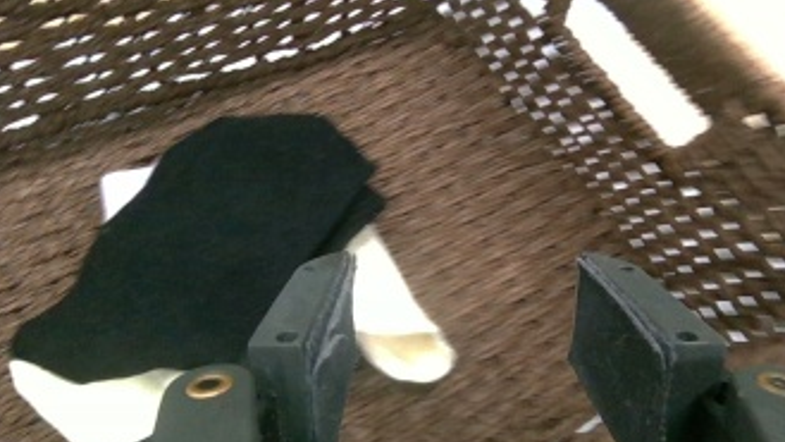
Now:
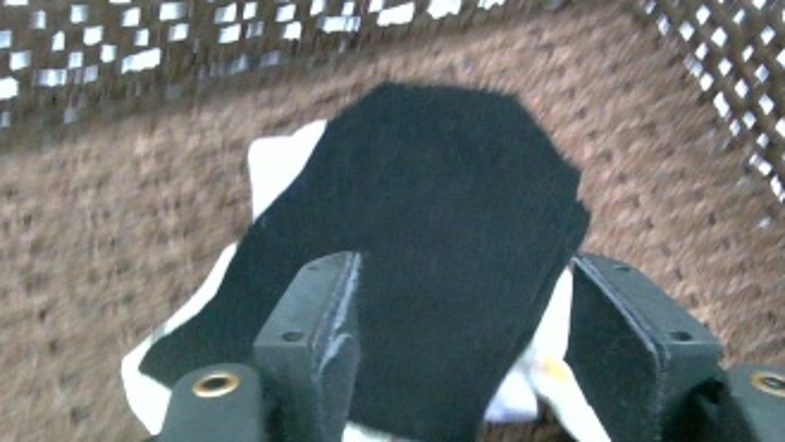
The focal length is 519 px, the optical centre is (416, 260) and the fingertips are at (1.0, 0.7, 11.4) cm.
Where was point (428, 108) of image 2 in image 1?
[251, 131]
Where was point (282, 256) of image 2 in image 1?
[122, 256]
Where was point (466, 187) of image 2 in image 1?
[270, 186]
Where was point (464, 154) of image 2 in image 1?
[273, 163]
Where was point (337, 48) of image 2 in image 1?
[192, 95]
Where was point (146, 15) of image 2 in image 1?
[14, 86]
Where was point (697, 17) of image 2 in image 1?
[484, 41]
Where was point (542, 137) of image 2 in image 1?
[346, 143]
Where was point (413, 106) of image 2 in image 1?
[241, 131]
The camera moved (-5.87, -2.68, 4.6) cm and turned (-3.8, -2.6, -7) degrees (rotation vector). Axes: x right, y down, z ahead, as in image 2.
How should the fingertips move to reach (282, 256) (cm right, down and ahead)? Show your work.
Same point in image 1: (122, 256)
Lens distortion: small
Corrected for the turn = (122, 256) rotated by (3.8, 2.6, 7) degrees = (156, 188)
Parallax in x = 156 − 282 = -126 px
Pixels from centre = 156 − 416 = -260 px
Depth = (focal length × move right − pixels from centre × move ahead) ÷ parallax = (519 × (-5.87) − (-260) × 4.6) ÷ (-126) = (-3046.53 − (-1196)) ÷ (-126) = -1850.53 ÷ (-126) = 14.7 cm
Right of the camera = (x − centre x) × depth ÷ focal length = (282 − 416) × 14.7 ÷ 519 = -3.8 cm
Down from the camera = (y − centre y) × depth ÷ focal length = (256 − 260) × 14.7 ÷ 519 = -0.1 cm
Offset = (right, down, depth) − fingertips = (-3.8, -0.1, 14.7) − (1.0, 0.7, 11.4) = (-4.8, -0.8, 3.3) cm
If I closed now, would that point be between the fingertips? no
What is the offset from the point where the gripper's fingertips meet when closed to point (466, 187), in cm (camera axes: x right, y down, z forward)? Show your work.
Same point in image 1: (270, 186)
Lens distortion: small
Corrected for the turn = (270, 186) rotated by (3.8, 2.6, 7) degrees = (306, 136)
Parallax in x = 306 − 466 = -160 px
Pixels from centre = 306 − 416 = -110 px
Depth = (focal length × move right − pixels from centre × move ahead) ÷ parallax = (519 × (-5.87) − (-110) × 4.6) ÷ (-160) = (-3046.53 − (-506)) ÷ (-160) = -2540.53 ÷ (-160) = 15.9 cm
Right of the camera = (x − centre x) × depth ÷ focal length = (466 − 416) × 15.9 ÷ 519 = 1.5 cm
Down from the camera = (y − centre y) × depth ÷ focal length = (187 − 260) × 15.9 ÷ 519 = -2.2 cm
Offset = (right, down, depth) − fingertips = (1.5, -2.2, 15.9) − (1.0, 0.7, 11.4) = (0.5, -2.9, 4.5) cm
If I closed now, would that point be between the fingertips? no
